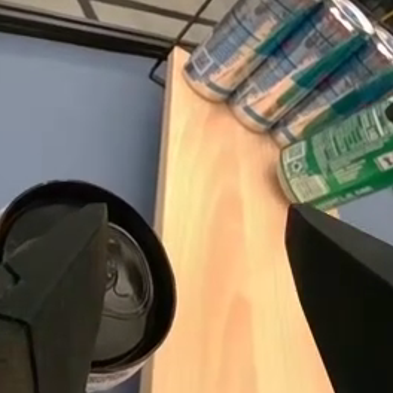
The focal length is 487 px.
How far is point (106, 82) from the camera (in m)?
0.441
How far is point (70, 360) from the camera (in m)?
0.076
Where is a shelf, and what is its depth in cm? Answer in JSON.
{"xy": [231, 240], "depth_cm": 35.7}
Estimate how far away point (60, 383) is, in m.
0.071
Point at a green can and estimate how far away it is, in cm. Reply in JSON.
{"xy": [365, 152], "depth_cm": 36.2}
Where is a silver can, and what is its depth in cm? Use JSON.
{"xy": [137, 278], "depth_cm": 13.3}
